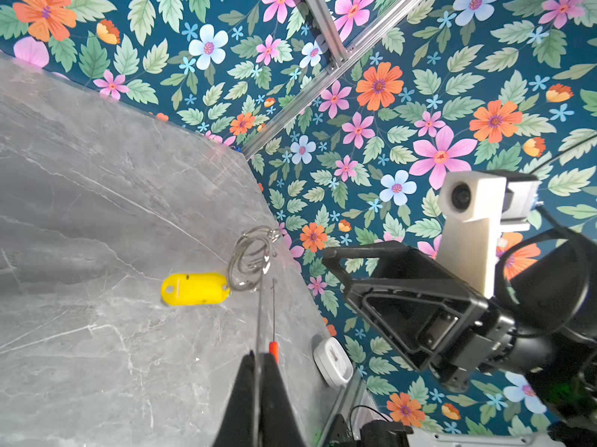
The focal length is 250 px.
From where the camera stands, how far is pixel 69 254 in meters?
0.262

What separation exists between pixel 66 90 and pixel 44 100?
54mm

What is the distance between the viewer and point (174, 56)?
0.483 metres

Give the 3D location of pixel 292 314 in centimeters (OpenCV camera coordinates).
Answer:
(-2.0, 21.0, 61.3)

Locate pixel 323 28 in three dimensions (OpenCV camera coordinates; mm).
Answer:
(53, -431, 609)

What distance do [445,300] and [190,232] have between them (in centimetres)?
40.6

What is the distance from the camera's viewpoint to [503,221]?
0.204 m

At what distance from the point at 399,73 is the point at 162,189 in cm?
67.2

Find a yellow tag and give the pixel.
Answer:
[195,289]

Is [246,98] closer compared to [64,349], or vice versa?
[64,349]

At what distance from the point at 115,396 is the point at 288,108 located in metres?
0.804

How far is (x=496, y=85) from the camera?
25.58 inches

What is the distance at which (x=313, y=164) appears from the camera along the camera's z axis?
81.9 cm

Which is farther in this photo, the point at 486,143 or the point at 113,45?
the point at 486,143

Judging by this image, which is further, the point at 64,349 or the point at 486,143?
the point at 486,143

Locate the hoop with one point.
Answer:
(259, 309)

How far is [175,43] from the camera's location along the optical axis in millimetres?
466

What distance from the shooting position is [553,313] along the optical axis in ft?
0.735

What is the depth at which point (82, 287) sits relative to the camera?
0.848ft
